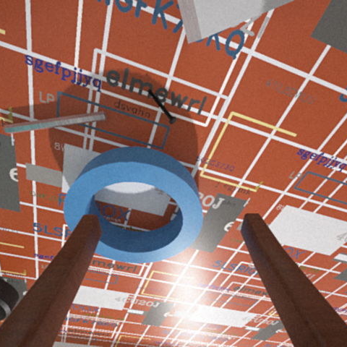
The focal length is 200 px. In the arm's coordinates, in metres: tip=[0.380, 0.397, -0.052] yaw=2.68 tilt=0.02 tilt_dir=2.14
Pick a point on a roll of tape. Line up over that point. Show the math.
Roll of tape: at (147, 172)
Where the gripper would land: (169, 184)
Offset right in the image ≈ -0.015 m
Offset up in the image ≈ 0.009 m
Image right, in the arm's axes = (cos(yaw), sin(yaw)) = (cos(2.68), sin(2.68)) = (-0.895, 0.445)
Image up, in the arm's axes = (-sin(yaw), cos(yaw)) = (-0.445, -0.895)
Move = offset right · image right + offset up · image up = -0.015 · (-0.895, 0.445) + 0.009 · (-0.445, -0.895) = (0.009, -0.015) m
Target = tip + move = (0.380, 0.397) + (0.009, -0.015) = (0.389, 0.382) m
Length of the move = √(0.009² + (-0.015)²) = 0.017 m
Lined up before the move (within 0.02 m)? 0.017 < 0.02, so yes
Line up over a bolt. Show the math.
Bolt: at (163, 107)
Where the gripper would land: (169, 184)
Offset right in the image ≈ -0.003 m
Offset up in the image ≈ 0.047 m
Image right, in the arm's axes = (cos(yaw), sin(yaw)) = (cos(2.68), sin(2.68)) = (-0.895, 0.445)
Image up, in the arm's axes = (-sin(yaw), cos(yaw)) = (-0.445, -0.895)
Move = offset right · image right + offset up · image up = -0.003 · (-0.895, 0.445) + 0.047 · (-0.445, -0.895) = (-0.018, -0.043) m
Target = tip + move = (0.380, 0.397) + (-0.018, -0.043) = (0.362, 0.354) m
Length of the move = √((-0.018)² + (-0.043)²) = 0.047 m
Lined up before the move (within 0.02 m)? 0.047 ≥ 0.02, so no
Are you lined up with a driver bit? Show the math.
Driver bit: at (56, 122)
Where the gripper would land: (169, 184)
Offset right in the image ≈ -0.074 m
Offset up in the image ≈ 0.038 m
Image right, in the arm's axes = (cos(yaw), sin(yaw)) = (cos(2.68), sin(2.68)) = (-0.895, 0.445)
Image up, in the arm's axes = (-sin(yaw), cos(yaw)) = (-0.445, -0.895)
Move = offset right · image right + offset up · image up = -0.074 · (-0.895, 0.445) + 0.038 · (-0.445, -0.895) = (0.049, -0.067) m
Target = tip + move = (0.380, 0.397) + (0.049, -0.067) = (0.429, 0.330) m
Length of the move = √(0.049² + (-0.067)²) = 0.083 m
Lined up (within 0.02 m)? 0.083 ≥ 0.02, so no
